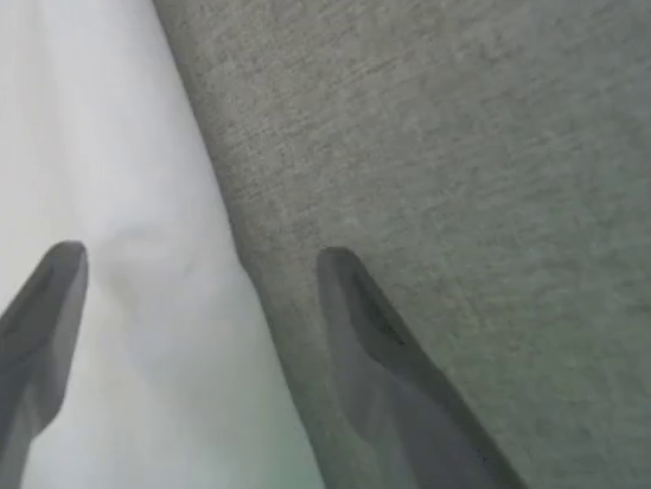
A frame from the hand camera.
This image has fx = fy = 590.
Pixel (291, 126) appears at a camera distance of 115 mm.
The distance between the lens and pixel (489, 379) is 101 mm.
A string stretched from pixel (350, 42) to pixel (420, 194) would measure 29 mm.
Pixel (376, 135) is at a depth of 103 mm.
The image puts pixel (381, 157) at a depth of 103 mm.
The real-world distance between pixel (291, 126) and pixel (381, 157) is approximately 22 mm.
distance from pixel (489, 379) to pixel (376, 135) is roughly 42 mm
